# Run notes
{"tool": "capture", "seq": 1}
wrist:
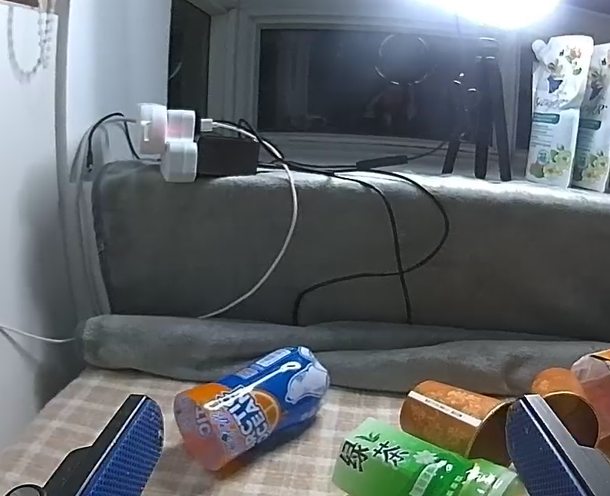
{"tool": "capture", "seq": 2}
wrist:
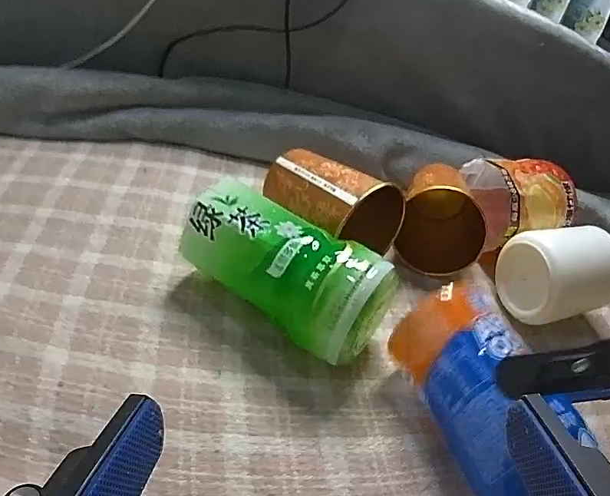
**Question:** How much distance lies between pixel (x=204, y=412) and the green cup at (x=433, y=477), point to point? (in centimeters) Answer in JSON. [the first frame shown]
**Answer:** {"answer_cm": 15.9}

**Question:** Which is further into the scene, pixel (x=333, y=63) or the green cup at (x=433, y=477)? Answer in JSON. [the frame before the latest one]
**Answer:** {"answer": "pixel (x=333, y=63)"}

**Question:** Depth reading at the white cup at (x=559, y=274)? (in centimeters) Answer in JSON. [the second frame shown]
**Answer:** {"answer_cm": 28.6}

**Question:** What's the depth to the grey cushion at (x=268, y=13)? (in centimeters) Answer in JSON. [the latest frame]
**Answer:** {"answer_cm": 36.6}

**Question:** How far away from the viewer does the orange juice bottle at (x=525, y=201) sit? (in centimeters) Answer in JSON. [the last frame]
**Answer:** {"answer_cm": 33.6}

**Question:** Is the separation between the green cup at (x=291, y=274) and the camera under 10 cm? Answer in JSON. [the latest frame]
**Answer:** {"answer": false}

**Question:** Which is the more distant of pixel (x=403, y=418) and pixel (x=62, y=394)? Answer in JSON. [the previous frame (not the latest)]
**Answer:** {"answer": "pixel (x=62, y=394)"}

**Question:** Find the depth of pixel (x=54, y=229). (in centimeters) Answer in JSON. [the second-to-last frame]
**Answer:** {"answer_cm": 48.5}

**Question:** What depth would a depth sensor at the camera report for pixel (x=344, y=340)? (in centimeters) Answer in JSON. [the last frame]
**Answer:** {"answer_cm": 22.6}

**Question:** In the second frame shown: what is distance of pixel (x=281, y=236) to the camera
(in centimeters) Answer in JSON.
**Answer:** {"answer_cm": 24.7}

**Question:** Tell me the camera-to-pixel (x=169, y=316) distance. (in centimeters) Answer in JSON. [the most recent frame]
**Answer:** {"answer_cm": 25.9}

